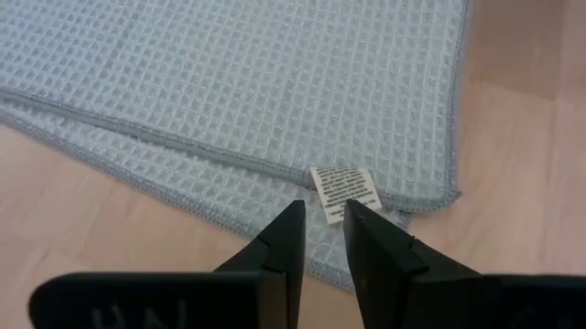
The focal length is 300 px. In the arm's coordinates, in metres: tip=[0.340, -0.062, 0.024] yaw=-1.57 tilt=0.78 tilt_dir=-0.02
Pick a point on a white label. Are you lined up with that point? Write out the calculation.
White label: pixel (345, 191)
Going straight down, the gripper lands at: (315, 238)
Offset right in the picture ≈ 0.015 m
Offset up in the picture ≈ 0.023 m
Picture right, in the arm's axes = (cos(yaw), sin(yaw)) = (cos(-1.57), sin(-1.57)) = (0.001, -1.000)
Picture up, in the arm's axes = (-sin(yaw), cos(yaw)) = (1.000, 0.001)
Move = offset right × picture right + offset up × picture up = 0.015 × (0.001, -1.000) + 0.023 × (1.000, 0.001) = (0.023, -0.015) m
New position = tip + move = (0.340, -0.062) + (0.023, -0.015) = (0.363, -0.077) m
Length of the move = √(0.023² + (-0.015)²) = 0.027 m
Lined up (within 0.02 m)? 0.027 ≥ 0.02, so no
